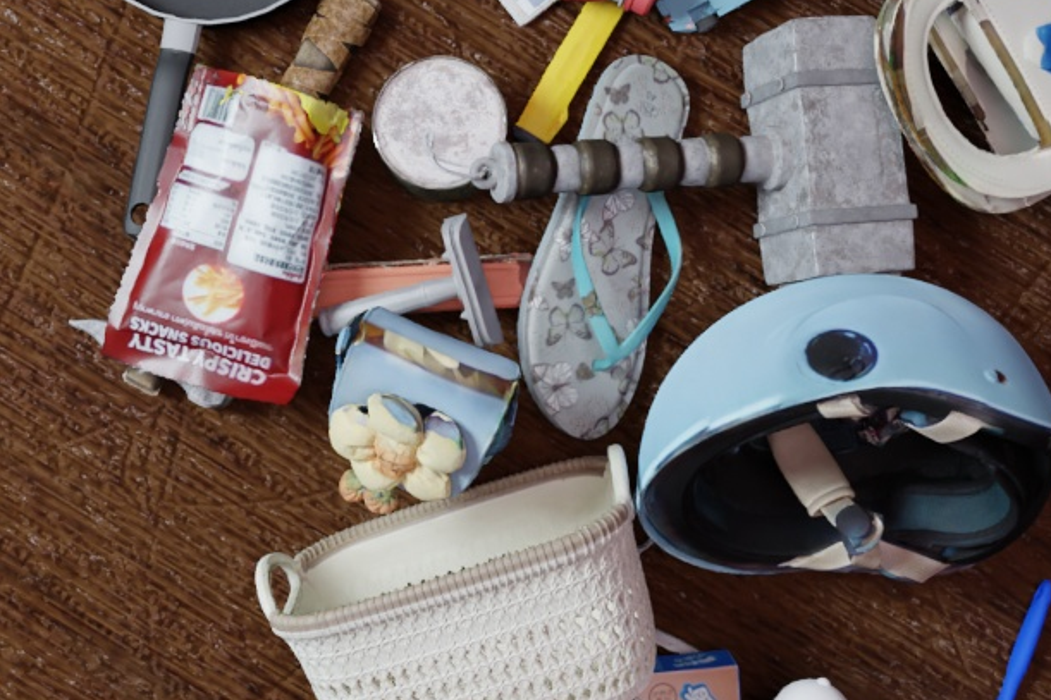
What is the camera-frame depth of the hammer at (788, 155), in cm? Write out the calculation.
Edges: (475, 183), (882, 93)
Actual span across the line of sight ≈ 27.4 cm
Apparent span = √((882 - 475)² + (183 - 93)²) = 417 px
Focal length ≈ 1580 px
Distance = focal length · actual span / apparent span = 1580 · 27.4 / 417 = 103.8 cm
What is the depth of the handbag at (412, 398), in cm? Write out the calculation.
Edges: (381, 308), (381, 513)
Actual span across the line of sight ≈ 13.1 cm
Apparent span = 513 - 308 = 205 px
Distance = focal length · actual span / apparent span = 1580 · 13.1 / 205 = 101.0 cm
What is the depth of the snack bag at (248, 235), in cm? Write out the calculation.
Edges: (299, 91), (191, 399)
Actual span across the line of sight ≈ 21.6 cm
Apparent span = √((299 - 191)² + (399 - 91)²) = 326 px
Distance = focal length · actual span / apparent span = 1580 · 21.6 / 326 = 104.7 cm
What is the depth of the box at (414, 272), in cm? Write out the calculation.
Edges: (319, 283), (524, 282)
Actual span across the line of sight ≈ 14.2 cm
Apparent span = √((524 - 319)² + (283 - 282)²) = 205 px
Distance = focal length · actual span / apparent span = 1580 · 14.2 / 205 = 109.4 cm
